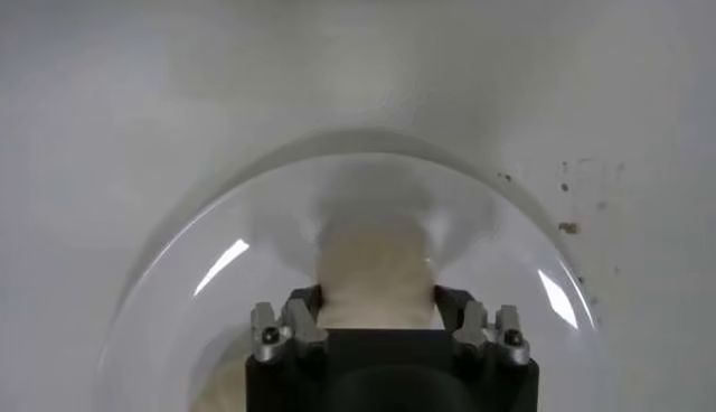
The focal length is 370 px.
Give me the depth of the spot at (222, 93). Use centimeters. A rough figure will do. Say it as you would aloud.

Twenty-five centimetres

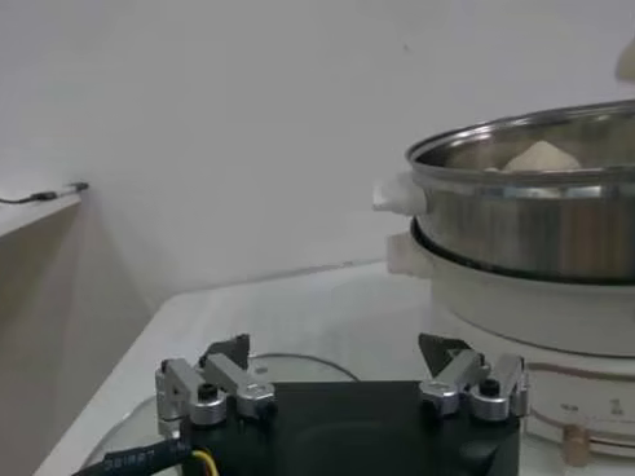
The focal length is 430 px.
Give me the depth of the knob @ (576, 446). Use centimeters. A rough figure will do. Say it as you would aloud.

Twenty-nine centimetres

